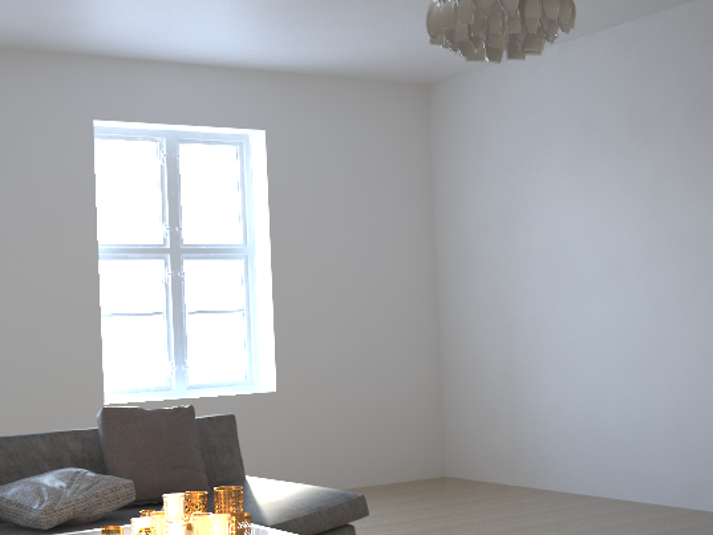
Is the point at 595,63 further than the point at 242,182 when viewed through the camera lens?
No

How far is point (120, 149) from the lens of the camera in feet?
24.2

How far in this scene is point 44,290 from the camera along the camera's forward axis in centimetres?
678

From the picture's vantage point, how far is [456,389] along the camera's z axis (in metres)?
8.29

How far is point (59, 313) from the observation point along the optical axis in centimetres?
682

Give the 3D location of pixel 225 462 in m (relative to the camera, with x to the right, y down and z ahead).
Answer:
(-0.54, 0.80, 4.77)

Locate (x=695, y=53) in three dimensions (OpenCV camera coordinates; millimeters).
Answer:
(1841, -1164, 6624)

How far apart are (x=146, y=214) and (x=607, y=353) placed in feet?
9.77

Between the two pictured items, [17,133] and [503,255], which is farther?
[503,255]

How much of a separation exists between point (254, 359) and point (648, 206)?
269 cm

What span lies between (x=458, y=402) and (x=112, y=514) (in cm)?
435

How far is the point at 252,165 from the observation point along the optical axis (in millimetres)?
7854

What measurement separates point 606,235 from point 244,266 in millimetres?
2332

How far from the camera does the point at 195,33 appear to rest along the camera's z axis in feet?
21.9

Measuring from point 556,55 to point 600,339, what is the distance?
70.5 inches

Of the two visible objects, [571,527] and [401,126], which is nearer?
[571,527]

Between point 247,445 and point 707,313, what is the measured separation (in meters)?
2.90

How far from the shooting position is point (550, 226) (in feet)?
24.7

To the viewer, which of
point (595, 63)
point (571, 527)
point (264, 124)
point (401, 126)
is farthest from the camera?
point (401, 126)

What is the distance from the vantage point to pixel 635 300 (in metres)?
6.97

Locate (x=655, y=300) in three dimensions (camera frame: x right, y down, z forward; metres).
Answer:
(1.70, 0.19, 6.85)

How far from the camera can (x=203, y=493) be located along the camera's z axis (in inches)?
139

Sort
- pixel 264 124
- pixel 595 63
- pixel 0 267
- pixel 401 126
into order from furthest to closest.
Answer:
pixel 401 126 > pixel 264 124 > pixel 595 63 > pixel 0 267
